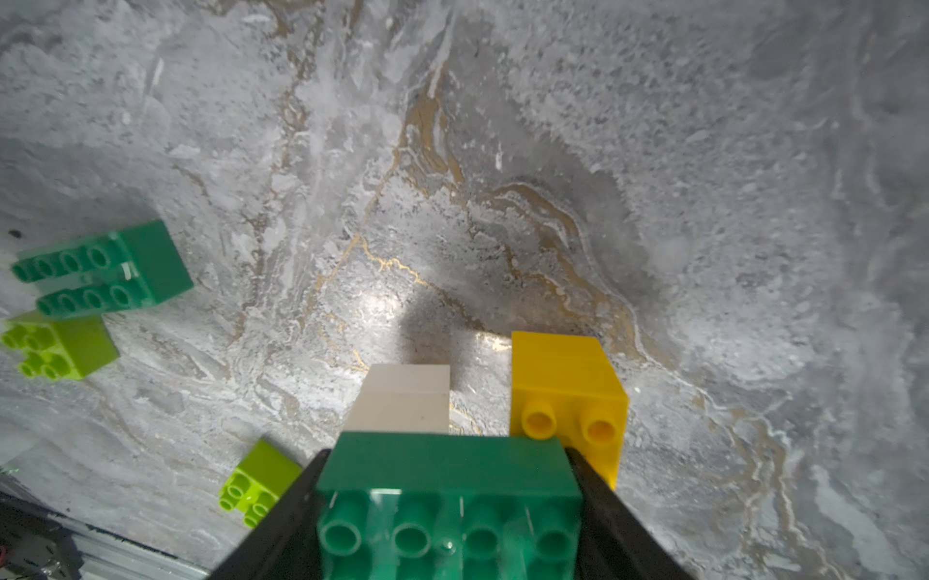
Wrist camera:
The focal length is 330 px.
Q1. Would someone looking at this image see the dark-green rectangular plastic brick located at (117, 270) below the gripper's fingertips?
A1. No

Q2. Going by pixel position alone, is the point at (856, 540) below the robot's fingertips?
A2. Yes

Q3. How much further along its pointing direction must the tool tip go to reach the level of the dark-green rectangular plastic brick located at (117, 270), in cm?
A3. 6.1 cm

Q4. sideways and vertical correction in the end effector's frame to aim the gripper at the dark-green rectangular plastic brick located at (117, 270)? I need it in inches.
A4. Left: 5.6 in and up: 1.2 in

